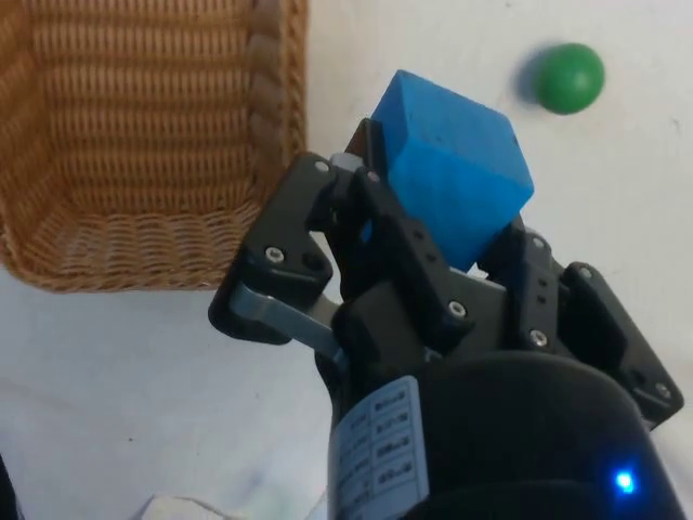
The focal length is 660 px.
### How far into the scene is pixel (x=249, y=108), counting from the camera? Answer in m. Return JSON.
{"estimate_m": 0.420}

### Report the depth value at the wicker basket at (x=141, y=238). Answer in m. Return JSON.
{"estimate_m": 0.454}

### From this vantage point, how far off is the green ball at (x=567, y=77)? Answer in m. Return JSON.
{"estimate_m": 0.400}

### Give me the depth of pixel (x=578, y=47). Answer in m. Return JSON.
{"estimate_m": 0.404}

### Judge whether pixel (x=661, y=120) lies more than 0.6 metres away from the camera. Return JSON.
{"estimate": false}

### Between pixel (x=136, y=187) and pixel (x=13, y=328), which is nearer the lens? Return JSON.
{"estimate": "pixel (x=136, y=187)"}

